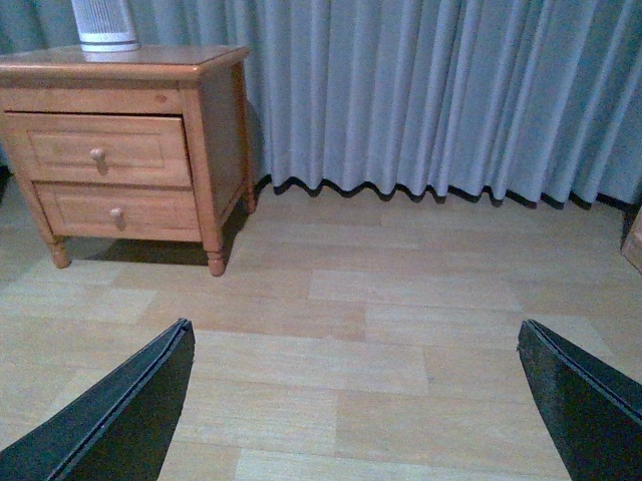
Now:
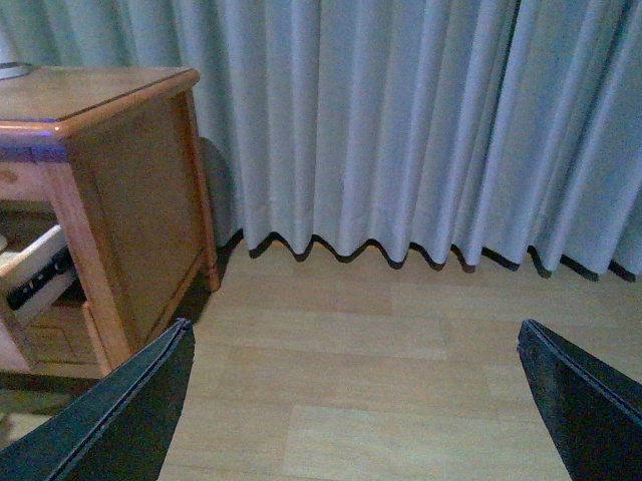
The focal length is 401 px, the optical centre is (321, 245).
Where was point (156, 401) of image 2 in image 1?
on the gripper
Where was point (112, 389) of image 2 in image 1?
on the gripper
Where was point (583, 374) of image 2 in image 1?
on the gripper
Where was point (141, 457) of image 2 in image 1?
on the gripper
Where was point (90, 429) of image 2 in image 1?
on the gripper
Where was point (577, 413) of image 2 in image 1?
on the gripper
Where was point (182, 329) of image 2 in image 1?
on the gripper
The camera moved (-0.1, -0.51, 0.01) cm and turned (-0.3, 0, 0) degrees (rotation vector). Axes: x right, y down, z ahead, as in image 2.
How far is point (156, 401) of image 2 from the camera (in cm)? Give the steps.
Same point in image 1: it moves with the camera, so can't triangulate
Depth ≈ 8.2 cm
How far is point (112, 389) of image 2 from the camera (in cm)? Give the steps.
Same point in image 1: it moves with the camera, so can't triangulate
Depth ≈ 7.4 cm
